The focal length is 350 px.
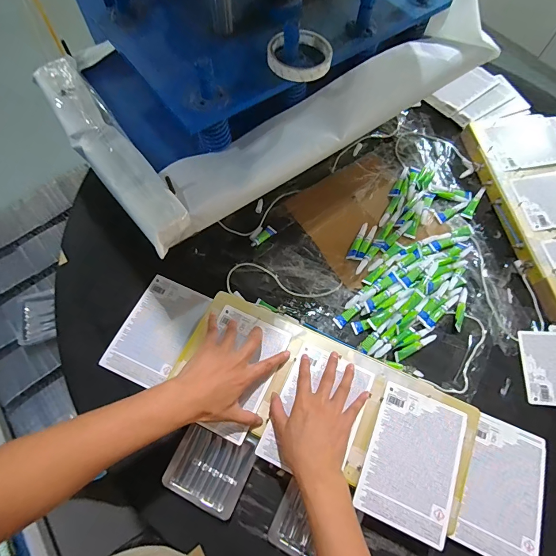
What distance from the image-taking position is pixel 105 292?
57.9 cm

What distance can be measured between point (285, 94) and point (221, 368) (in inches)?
15.84

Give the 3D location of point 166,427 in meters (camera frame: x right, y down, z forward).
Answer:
(-0.120, 0.161, 0.374)

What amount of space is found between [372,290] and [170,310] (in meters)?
0.338

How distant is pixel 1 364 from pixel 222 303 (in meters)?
0.461

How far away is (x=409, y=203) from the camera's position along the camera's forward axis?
654 millimetres

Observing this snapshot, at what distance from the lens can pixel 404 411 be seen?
0.490 m

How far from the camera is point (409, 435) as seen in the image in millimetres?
478

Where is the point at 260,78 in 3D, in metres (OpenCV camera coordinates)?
(-0.024, -0.270, 0.471)

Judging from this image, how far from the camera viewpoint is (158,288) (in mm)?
590

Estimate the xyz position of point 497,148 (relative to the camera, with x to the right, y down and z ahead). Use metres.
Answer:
(0.434, -0.257, 0.688)

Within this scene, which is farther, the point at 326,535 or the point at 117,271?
the point at 117,271

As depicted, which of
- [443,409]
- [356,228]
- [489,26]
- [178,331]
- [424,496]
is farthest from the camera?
[489,26]

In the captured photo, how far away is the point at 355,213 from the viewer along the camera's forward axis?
653 millimetres

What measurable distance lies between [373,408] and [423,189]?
0.432 meters

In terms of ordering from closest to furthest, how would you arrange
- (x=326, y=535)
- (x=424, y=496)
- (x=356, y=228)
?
(x=326, y=535), (x=424, y=496), (x=356, y=228)

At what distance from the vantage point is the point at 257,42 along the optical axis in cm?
49.9

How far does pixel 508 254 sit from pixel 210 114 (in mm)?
569

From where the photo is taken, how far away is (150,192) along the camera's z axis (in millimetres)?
476

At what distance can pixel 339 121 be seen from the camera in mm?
531

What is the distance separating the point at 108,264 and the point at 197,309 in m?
0.174

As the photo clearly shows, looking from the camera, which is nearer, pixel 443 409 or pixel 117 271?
pixel 443 409

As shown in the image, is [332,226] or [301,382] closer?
[301,382]
